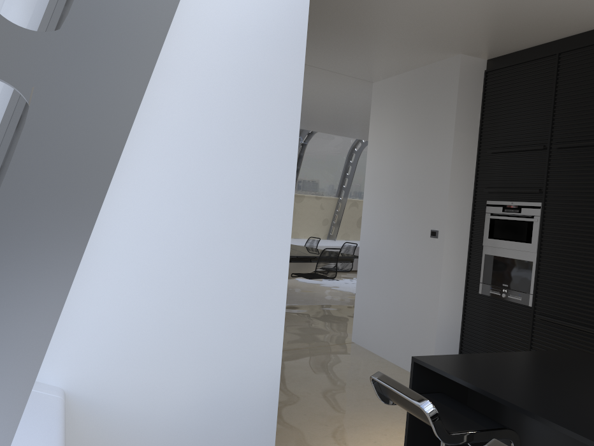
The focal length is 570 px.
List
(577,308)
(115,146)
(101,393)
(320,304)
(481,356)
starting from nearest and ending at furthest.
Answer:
1. (115,146)
2. (101,393)
3. (481,356)
4. (577,308)
5. (320,304)

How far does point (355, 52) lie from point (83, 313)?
3.63m

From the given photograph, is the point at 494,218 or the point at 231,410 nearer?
the point at 231,410

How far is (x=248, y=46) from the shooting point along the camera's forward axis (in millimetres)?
2607

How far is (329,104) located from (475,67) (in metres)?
3.03

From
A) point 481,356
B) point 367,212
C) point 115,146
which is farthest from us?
point 367,212

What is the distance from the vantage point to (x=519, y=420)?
7.71ft

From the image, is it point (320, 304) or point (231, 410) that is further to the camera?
point (320, 304)

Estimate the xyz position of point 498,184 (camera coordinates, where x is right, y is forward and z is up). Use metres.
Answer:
(1.71, 4.81, 0.32)

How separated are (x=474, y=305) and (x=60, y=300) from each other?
15.2ft

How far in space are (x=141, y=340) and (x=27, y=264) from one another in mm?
1794

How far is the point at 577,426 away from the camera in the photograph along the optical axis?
5.88ft

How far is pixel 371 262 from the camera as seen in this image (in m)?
6.10

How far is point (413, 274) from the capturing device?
17.6 ft

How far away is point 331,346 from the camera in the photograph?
6091 mm

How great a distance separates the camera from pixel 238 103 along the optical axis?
260 cm

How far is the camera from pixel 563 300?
4.14m

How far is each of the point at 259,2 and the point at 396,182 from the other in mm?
3390

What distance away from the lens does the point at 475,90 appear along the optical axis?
5.01 meters

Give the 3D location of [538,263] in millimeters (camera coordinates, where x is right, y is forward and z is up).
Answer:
(1859, 4360, -310)

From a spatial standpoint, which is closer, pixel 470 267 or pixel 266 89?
pixel 266 89

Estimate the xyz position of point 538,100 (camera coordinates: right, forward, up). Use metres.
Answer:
(1.90, 4.46, 0.96)

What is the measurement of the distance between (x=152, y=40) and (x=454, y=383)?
2.23 meters
